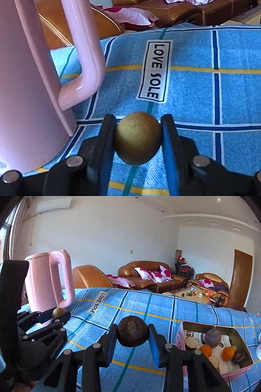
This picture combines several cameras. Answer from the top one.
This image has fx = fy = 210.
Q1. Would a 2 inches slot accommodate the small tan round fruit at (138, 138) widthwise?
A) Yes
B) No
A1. A)

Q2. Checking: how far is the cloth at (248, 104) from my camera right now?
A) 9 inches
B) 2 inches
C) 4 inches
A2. A)

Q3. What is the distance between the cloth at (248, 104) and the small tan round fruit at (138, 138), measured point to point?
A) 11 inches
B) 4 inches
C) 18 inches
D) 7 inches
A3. D)

